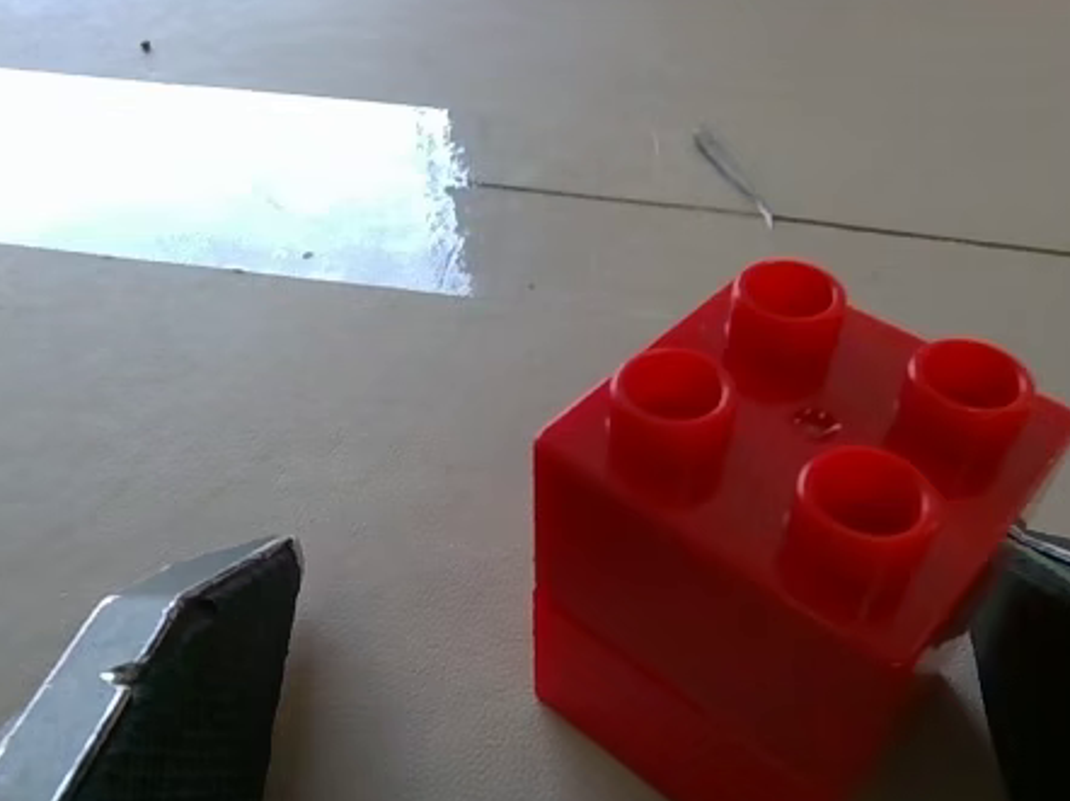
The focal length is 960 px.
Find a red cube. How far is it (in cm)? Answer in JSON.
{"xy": [780, 502], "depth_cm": 7.5}
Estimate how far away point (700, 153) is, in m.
0.164
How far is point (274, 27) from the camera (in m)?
0.196
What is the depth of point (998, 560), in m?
0.084
